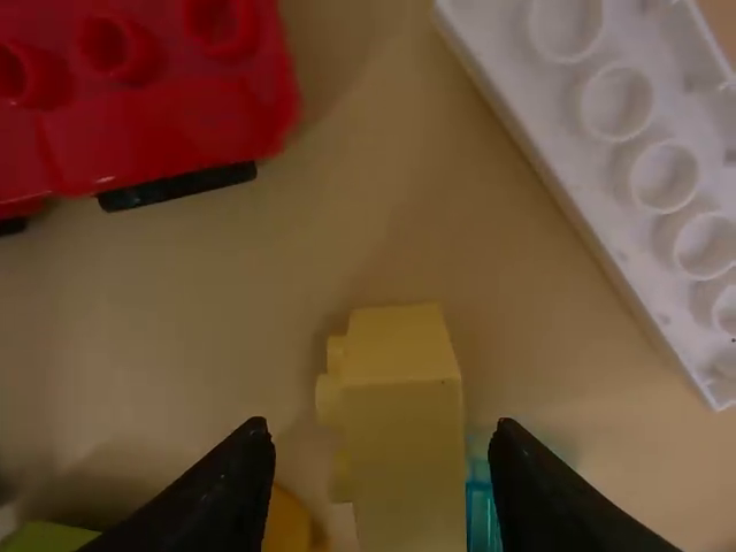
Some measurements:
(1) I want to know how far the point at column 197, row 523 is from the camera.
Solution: Around 0.058 m
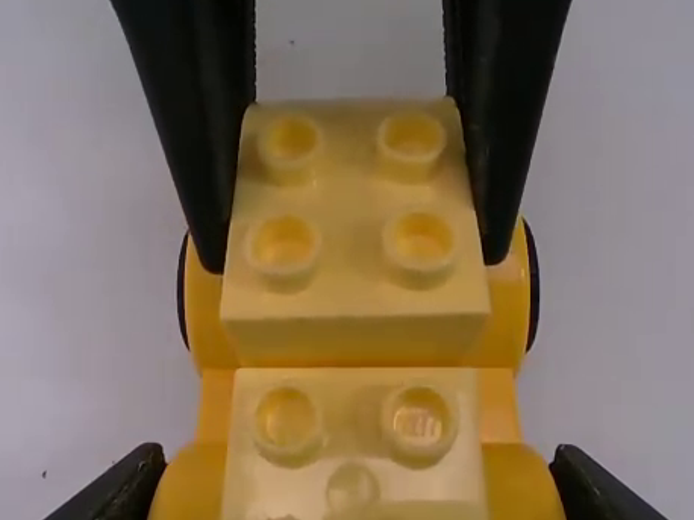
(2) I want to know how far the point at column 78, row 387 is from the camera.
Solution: Around 0.120 m
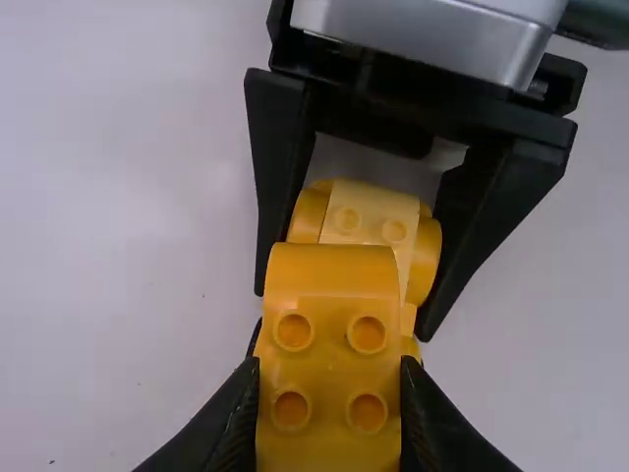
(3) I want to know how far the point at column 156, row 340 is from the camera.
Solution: Around 0.160 m
